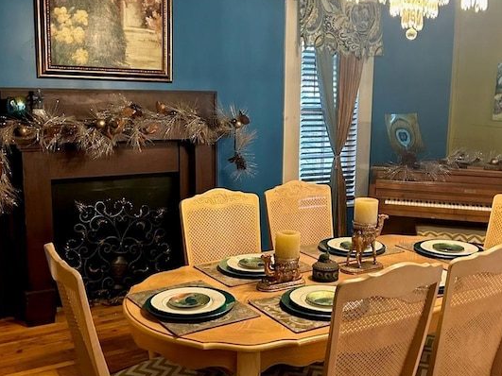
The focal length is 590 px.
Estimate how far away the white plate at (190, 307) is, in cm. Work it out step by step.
Opposite edges: (150, 299), (225, 302)
Physical span ≈ 28.0 cm
Span in the image = sqrt((225 - 150)^2 + (302 - 299)^2) = 75 px
Depth = focal length * physical span / span in the image = 590 * 28.0 / 75 = 220.3 cm
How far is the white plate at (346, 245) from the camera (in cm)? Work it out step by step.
Opposite edges: (327, 247), (385, 246)
Physical span ≈ 28.8 cm
Span in the image = sqrt((385 - 327)^2 + (247 - 246)^2) = 58 px
Depth = focal length * physical span / span in the image = 590 * 28.8 / 58 = 293.0 cm
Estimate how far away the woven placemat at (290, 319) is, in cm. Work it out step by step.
Opposite edges: (249, 301), (329, 322)
Physical span ≈ 29.1 cm
Span in the image = sqrt((329 - 249)^2 + (322 - 301)^2) = 83 px
Depth = focal length * physical span / span in the image = 590 * 29.1 / 83 = 206.9 cm
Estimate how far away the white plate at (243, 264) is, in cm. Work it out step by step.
Opposite edges: (226, 263), (264, 263)
Physical span ≈ 16.6 cm
Span in the image = 264 - 226 = 38 px
Depth = focal length * physical span / span in the image = 590 * 16.6 / 38 = 257.7 cm
